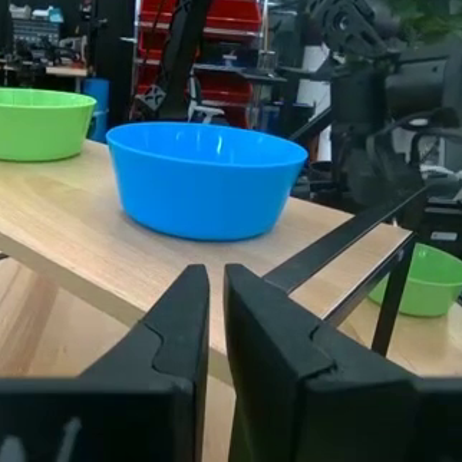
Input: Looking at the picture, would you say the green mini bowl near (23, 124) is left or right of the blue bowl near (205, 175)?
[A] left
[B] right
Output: A
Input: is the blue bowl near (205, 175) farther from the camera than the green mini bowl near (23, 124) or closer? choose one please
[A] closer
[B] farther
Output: A
